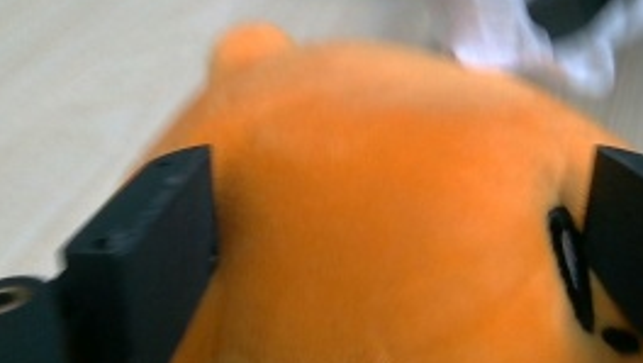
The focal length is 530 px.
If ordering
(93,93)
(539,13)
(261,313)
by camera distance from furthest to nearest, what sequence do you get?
(93,93), (539,13), (261,313)

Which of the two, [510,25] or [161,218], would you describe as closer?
[161,218]

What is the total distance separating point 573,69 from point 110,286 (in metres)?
0.130

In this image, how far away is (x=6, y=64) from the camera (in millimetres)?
221

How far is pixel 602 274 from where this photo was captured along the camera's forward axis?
0.309 ft

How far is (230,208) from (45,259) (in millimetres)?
90

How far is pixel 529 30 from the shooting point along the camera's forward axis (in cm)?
13.5

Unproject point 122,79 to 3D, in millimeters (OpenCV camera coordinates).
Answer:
(-82, -43, 221)

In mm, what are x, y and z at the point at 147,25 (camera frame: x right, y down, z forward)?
(-78, -71, 239)

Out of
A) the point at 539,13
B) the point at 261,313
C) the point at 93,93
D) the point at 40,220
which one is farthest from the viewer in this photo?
the point at 93,93

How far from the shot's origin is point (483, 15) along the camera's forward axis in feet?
0.441

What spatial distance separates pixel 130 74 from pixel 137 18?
0.117 ft

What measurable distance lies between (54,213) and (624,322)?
0.173 metres

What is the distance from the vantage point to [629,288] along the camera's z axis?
0.087 meters

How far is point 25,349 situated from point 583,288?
3.56 inches

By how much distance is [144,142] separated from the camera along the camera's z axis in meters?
0.204

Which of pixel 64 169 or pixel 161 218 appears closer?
pixel 161 218

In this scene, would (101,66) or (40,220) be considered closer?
(40,220)

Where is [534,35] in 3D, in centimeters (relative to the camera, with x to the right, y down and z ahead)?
(5.7, -3.9, 13.6)

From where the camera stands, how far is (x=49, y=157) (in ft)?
0.651

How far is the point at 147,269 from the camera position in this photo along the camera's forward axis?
0.070 meters

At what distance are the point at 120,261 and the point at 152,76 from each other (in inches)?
6.87

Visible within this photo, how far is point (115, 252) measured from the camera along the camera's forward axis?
0.207ft
